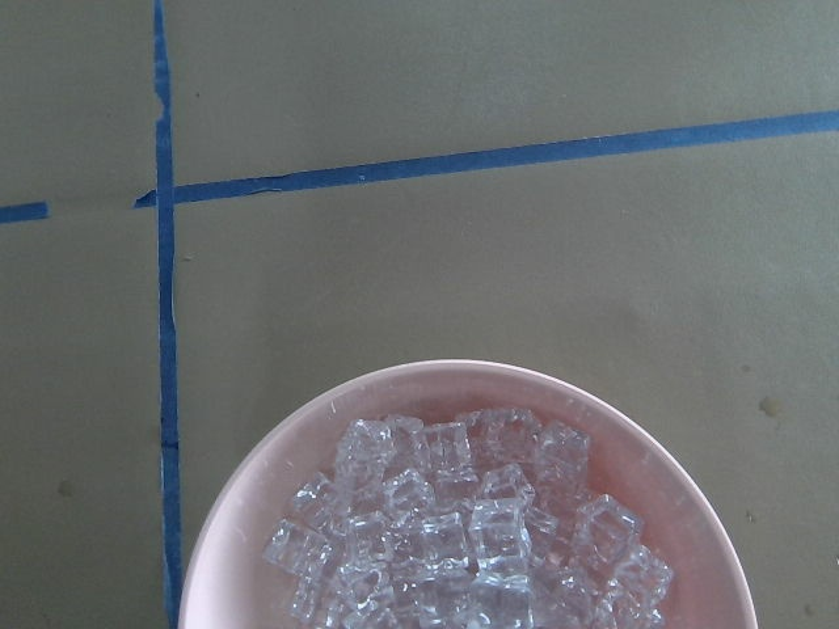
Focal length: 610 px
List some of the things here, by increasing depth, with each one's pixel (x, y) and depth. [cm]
- pink bowl: [228, 585], 24.9 cm
- clear plastic ice cube: [643, 574], 25.5 cm
- clear plastic ice cube: [497, 602], 25.7 cm
- clear plastic ice cube: [500, 537], 25.9 cm
- clear plastic ice cube: [443, 596], 26.0 cm
- clear plastic ice cube: [561, 451], 26.3 cm
- clear plastic ice cube: [443, 537], 26.3 cm
- clear plastic ice cube: [606, 530], 26.6 cm
- clear plastic ice cube: [507, 481], 26.8 cm
- clear plastic ice cube: [542, 527], 26.9 cm
- clear plastic ice cube: [497, 437], 26.9 cm
- clear plastic ice cube: [455, 490], 27.0 cm
- clear plastic ice cube: [447, 443], 27.0 cm
- clear plastic ice cube: [365, 587], 27.0 cm
- clear plastic ice cube: [408, 493], 27.0 cm
- clear plastic ice cube: [409, 442], 27.1 cm
- clear plastic ice cube: [369, 540], 27.1 cm
- clear plastic ice cube: [292, 547], 27.2 cm
- clear plastic ice cube: [319, 503], 27.6 cm

